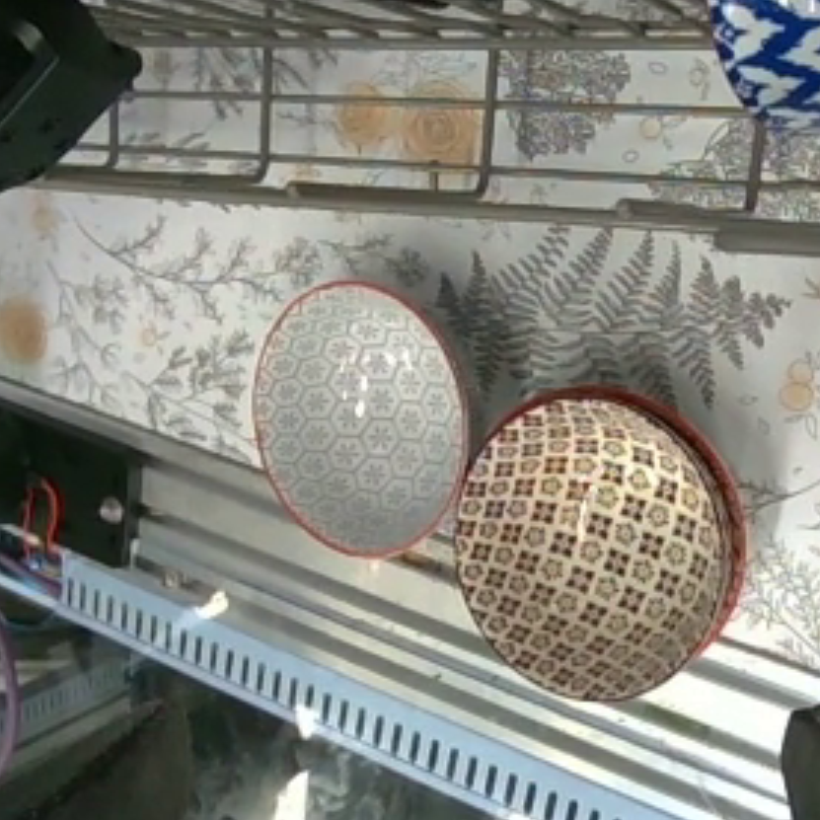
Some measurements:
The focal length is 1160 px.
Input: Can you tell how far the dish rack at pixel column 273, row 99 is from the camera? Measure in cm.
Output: It's about 53 cm away.
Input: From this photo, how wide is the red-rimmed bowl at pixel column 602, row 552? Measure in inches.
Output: 5 in or so.
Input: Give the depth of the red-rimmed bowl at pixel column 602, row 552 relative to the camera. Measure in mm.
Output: 436 mm from the camera.
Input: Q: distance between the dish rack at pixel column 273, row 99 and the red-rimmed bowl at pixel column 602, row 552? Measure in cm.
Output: It comes to 26 cm.
